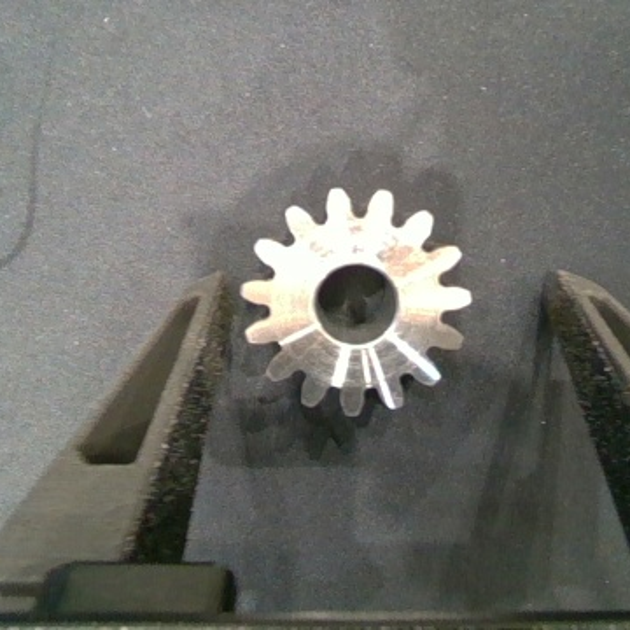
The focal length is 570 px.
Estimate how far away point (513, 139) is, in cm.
12.4
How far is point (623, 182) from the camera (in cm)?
12.5
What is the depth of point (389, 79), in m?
0.122
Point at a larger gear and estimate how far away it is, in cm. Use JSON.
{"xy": [354, 296], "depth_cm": 11.4}
